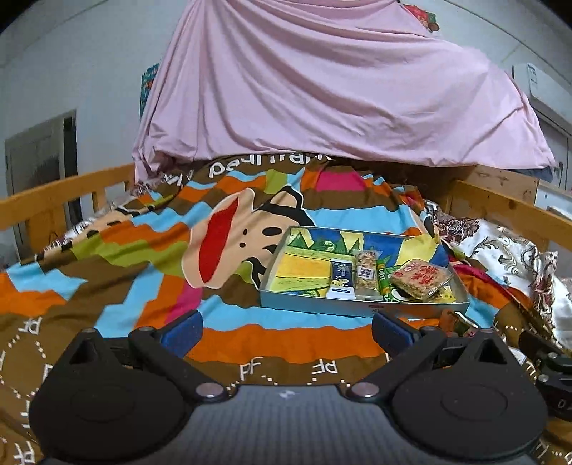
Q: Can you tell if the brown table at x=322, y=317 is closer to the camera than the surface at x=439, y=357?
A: I can't spot any brown table.
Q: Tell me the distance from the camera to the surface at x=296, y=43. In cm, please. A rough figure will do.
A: 75 cm
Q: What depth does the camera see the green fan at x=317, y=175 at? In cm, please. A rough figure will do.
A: This image doesn't seem to have a green fan in it.
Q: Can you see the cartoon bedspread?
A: yes
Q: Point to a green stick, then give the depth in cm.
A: x=382, y=284, 45 cm
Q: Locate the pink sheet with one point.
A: x=321, y=89
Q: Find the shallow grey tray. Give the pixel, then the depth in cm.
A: x=321, y=305, 40 cm
